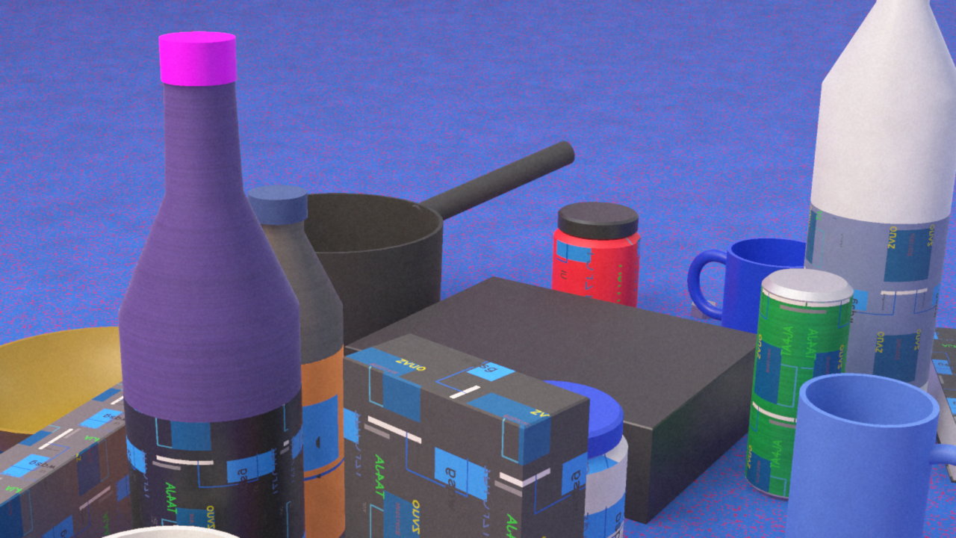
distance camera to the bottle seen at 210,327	53 centimeters
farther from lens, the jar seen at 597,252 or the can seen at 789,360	The jar
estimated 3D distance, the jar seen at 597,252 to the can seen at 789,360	29 centimeters
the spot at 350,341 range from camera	97 centimeters
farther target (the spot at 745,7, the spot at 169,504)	The spot at 745,7
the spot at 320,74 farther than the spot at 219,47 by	169 centimeters
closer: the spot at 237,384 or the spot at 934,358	The spot at 237,384
